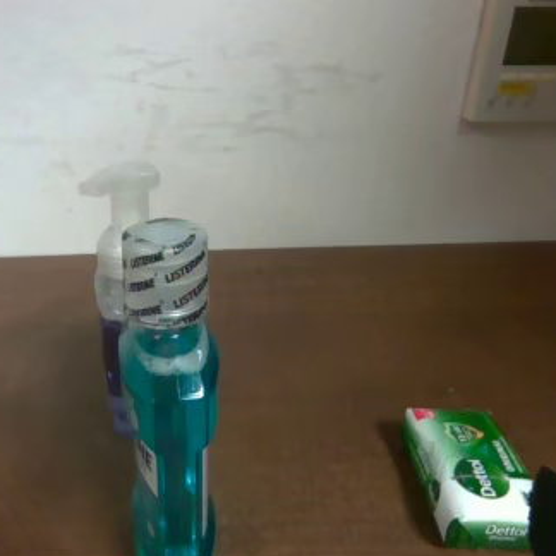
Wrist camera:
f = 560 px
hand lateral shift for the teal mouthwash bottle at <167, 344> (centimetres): left: 1.9
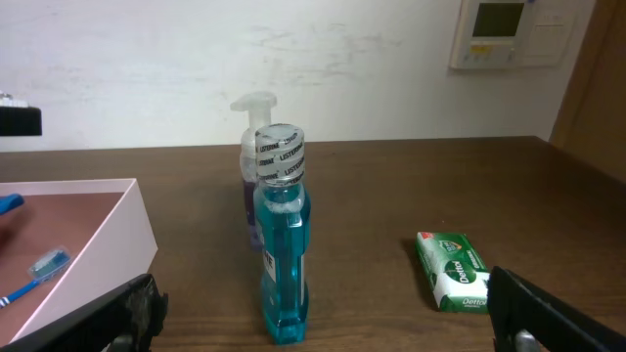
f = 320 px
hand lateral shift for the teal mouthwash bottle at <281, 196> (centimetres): left: 1.9
